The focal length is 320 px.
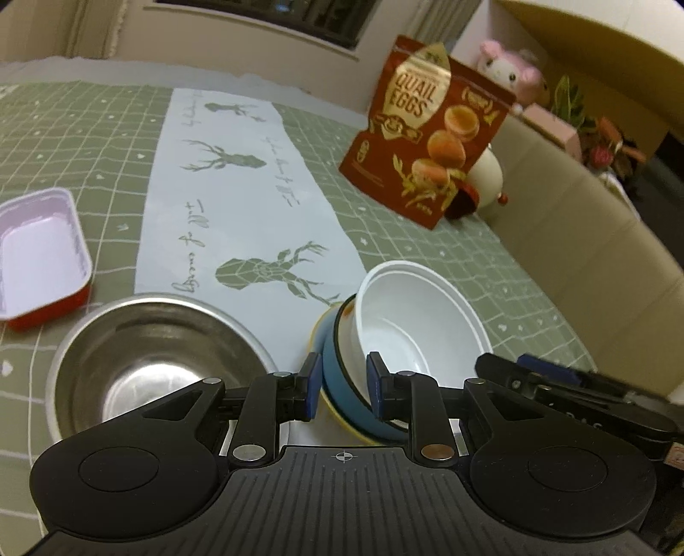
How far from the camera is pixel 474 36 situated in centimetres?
106.5

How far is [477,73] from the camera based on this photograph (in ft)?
1.644

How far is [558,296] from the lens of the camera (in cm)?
66.6

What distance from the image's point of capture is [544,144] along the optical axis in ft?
2.370

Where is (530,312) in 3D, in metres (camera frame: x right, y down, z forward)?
(0.408, 0.064, 0.607)

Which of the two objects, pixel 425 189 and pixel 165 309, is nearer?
pixel 165 309

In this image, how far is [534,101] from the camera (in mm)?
1077

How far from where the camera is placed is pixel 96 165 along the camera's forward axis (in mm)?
352

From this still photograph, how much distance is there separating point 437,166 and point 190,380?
0.581m

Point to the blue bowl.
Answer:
[342, 385]

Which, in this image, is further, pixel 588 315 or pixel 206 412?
pixel 588 315

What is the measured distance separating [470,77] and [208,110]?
596 mm

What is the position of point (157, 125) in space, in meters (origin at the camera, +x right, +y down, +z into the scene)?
(-0.371, -0.313, 0.503)

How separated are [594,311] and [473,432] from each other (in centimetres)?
74.8

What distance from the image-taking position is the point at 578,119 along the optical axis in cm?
84.7

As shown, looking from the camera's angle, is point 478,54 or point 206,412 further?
point 478,54

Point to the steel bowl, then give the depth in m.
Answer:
(150, 355), 0.220 m

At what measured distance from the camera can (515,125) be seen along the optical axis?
2.628 feet

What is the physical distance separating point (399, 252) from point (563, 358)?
16.34 inches
